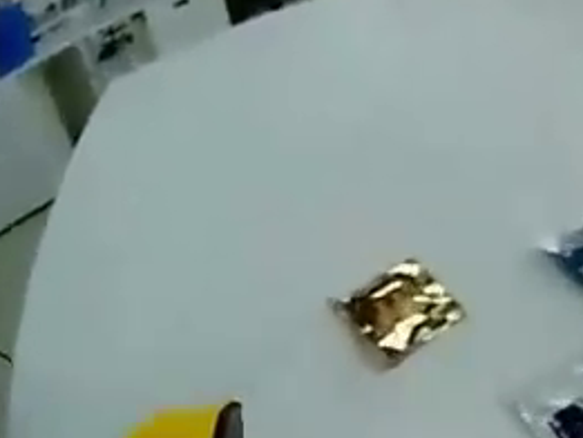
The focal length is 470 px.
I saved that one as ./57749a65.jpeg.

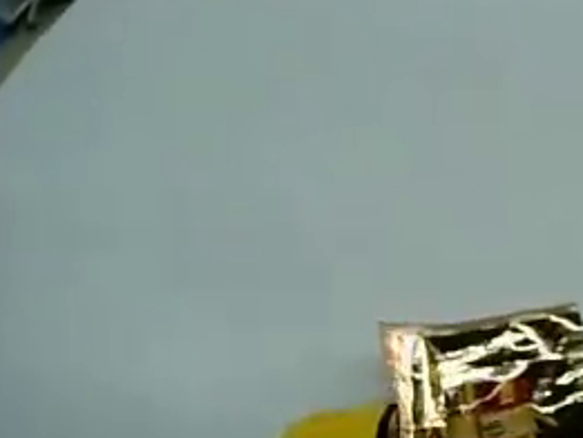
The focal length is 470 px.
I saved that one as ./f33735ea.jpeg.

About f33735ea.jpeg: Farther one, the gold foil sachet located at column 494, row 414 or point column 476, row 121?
point column 476, row 121

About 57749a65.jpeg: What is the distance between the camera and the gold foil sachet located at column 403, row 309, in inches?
10.9 inches

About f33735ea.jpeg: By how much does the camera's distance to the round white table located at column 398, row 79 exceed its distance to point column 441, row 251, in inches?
2.7 inches

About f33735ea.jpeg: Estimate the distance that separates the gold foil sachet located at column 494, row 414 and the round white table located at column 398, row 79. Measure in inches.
6.9 inches

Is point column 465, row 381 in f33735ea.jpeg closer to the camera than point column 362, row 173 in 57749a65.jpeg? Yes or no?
yes

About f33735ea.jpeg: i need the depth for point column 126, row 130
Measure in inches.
10.2 inches

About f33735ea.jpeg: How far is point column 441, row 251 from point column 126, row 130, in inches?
7.4 inches

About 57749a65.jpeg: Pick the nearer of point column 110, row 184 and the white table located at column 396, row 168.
the white table located at column 396, row 168

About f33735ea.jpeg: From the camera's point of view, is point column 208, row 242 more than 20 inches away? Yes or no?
no

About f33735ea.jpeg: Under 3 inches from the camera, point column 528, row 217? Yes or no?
no

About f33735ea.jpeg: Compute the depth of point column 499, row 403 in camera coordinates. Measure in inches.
4.2 inches

